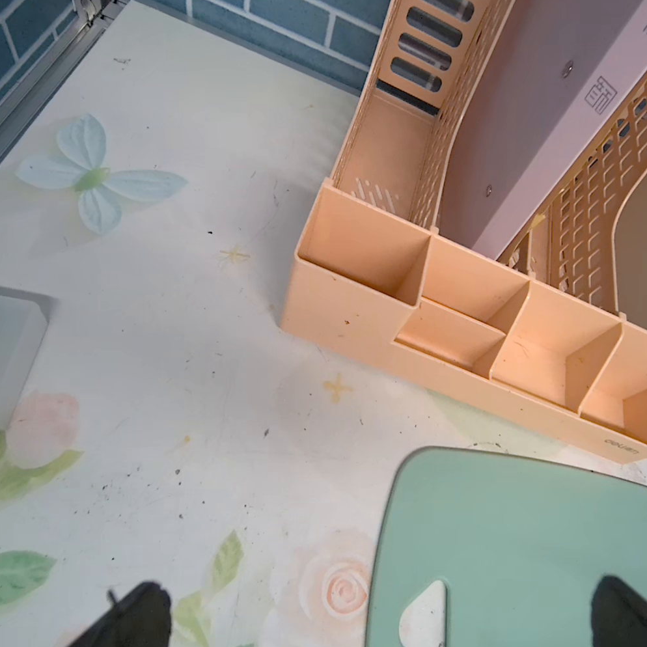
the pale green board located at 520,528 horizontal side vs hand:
Right
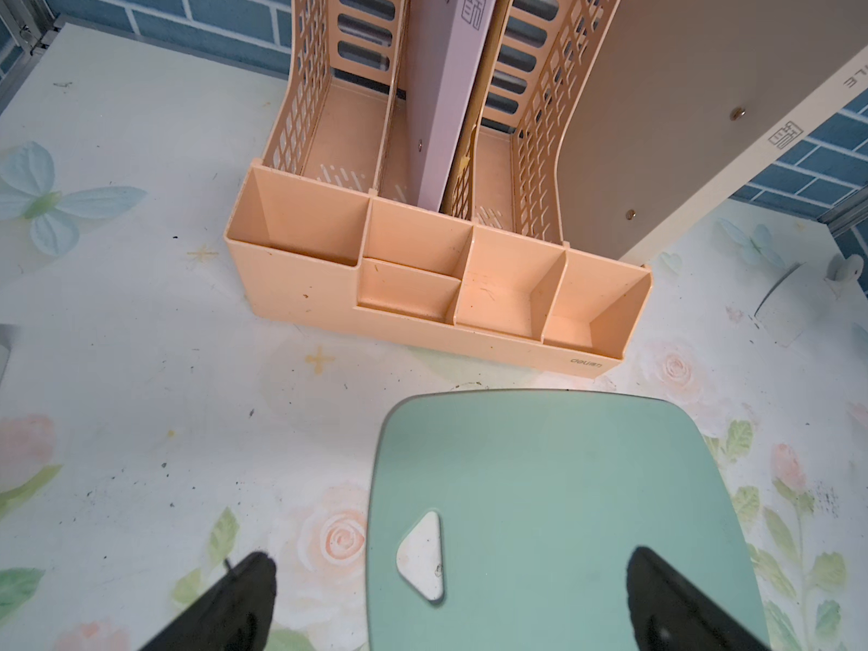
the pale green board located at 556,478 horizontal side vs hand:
Right
